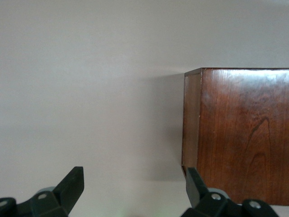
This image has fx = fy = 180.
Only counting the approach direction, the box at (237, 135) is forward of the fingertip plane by 10.0 inches.
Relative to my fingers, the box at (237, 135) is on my right.
